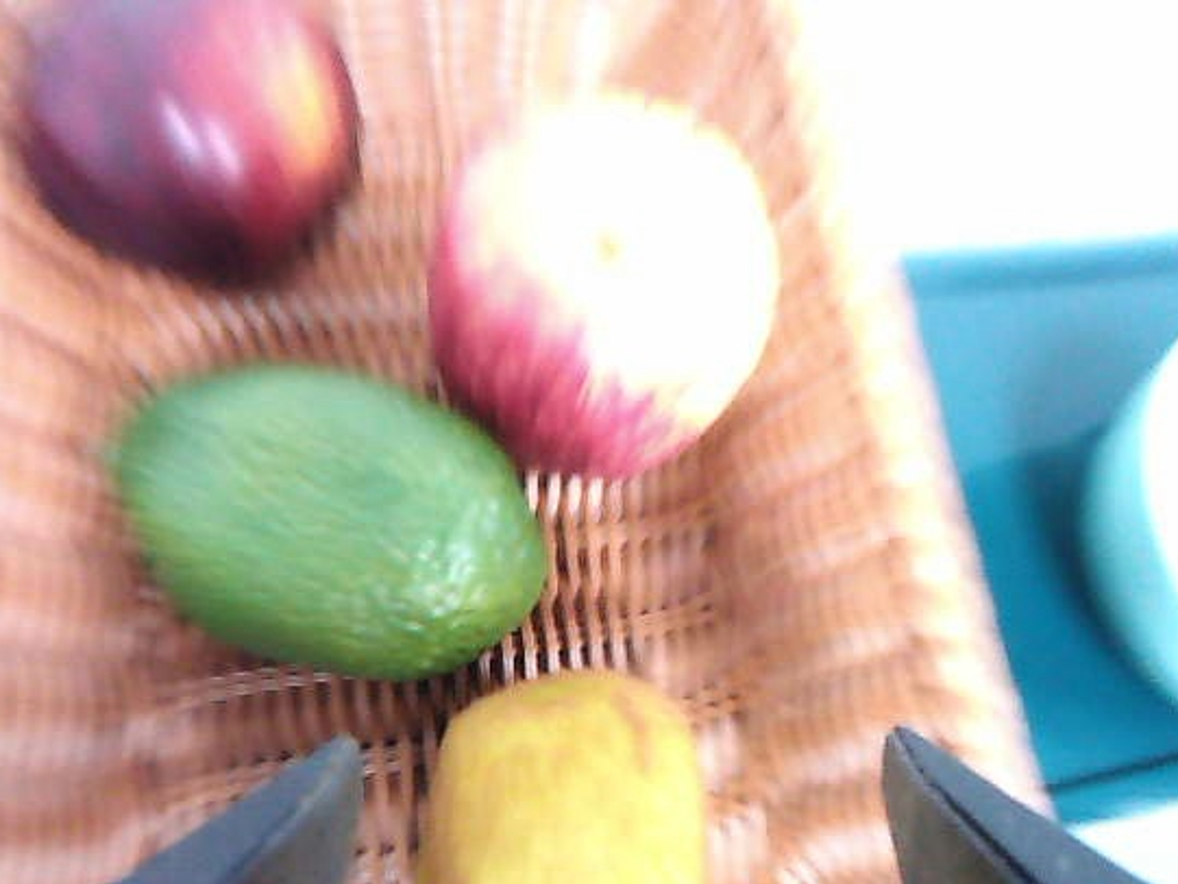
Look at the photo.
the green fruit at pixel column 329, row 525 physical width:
57 millimetres.
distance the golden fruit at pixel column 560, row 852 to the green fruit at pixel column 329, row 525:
71 millimetres.
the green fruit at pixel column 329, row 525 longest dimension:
85 millimetres.
